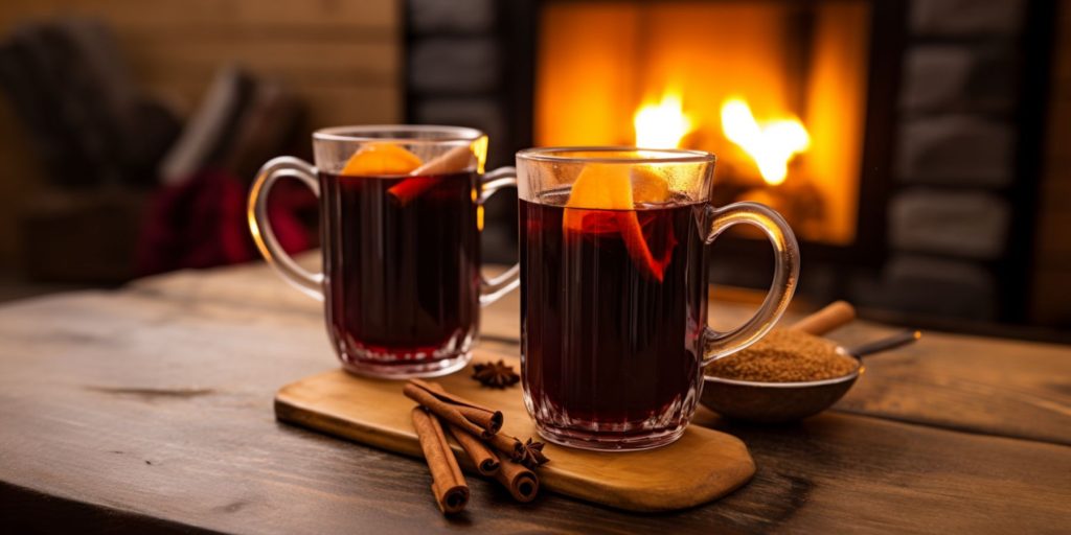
Q: I'm wondering how far the orange peel garnish at column 621, row 205 is from the bowl of brown sugar at column 787, row 375. A rough figure will do. Use a full sentence.
A: Measured in 3D, the distance from the bowl of brown sugar at column 787, row 375 to the orange peel garnish at column 621, row 205 is 12 cm.
Q: From this vantage point, how far off is the cinnamon stick at column 440, row 463? A rough figure will do. Use a full sentence.
A: Seen from the camera, the cinnamon stick at column 440, row 463 lies at a depth of 61 cm.
Q: Tell me how far into the scene the orange peel garnish at column 621, row 205 sits, measured from the camera. A rough figure will do. Use a full sentence.
A: The orange peel garnish at column 621, row 205 has a depth from the camera of 62 cm.
Q: Depth of the metal bowl at column 774, row 396 from the viewer? A rough figure will do. Use a full sentence.
A: The metal bowl at column 774, row 396 sits 67 cm from the camera.
Q: Would you say the surface at column 405, row 192 or the glass mug at column 627, row 292 is farther from the camera? Use a full sentence.
A: From the camera's viewpoint, the farther of the surface at column 405, row 192 and the glass mug at column 627, row 292 is the surface at column 405, row 192.
Q: Please give distance of the metal bowl at column 774, row 396 from the surface at column 384, row 279. A rough figure will do. Use a full sentence.
A: The metal bowl at column 774, row 396 and the surface at column 384, row 279 are 20 cm apart.
